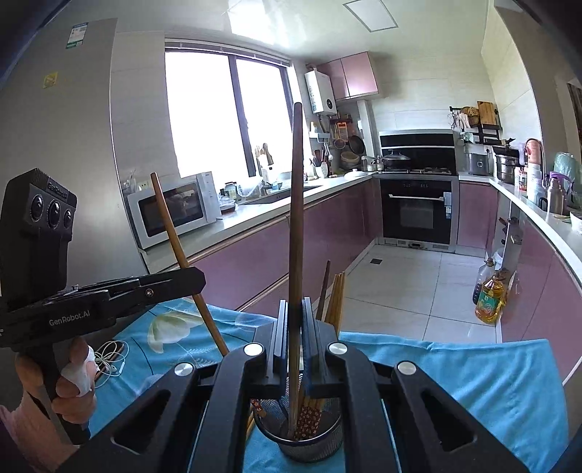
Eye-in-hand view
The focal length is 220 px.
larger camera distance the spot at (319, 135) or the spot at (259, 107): the spot at (319, 135)
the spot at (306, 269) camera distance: 1.41 m
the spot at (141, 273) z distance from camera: 0.56 m
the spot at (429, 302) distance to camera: 1.38 m
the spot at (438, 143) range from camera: 1.85 m
